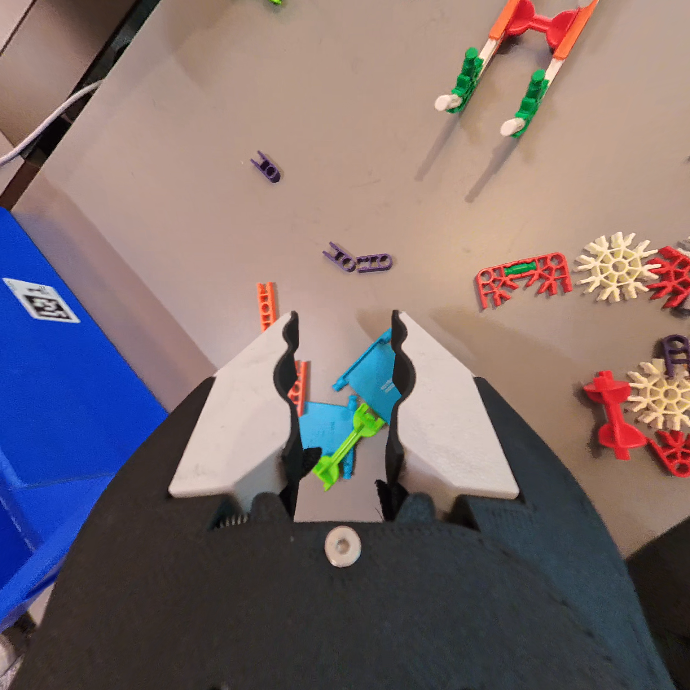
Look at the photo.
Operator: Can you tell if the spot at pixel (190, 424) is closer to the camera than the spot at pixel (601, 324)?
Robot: Yes
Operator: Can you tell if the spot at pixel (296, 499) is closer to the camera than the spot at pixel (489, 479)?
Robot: No
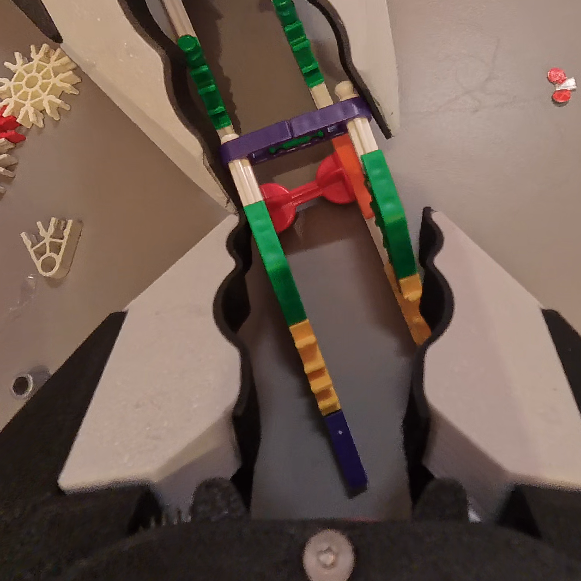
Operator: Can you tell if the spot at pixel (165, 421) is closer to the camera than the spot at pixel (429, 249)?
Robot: Yes
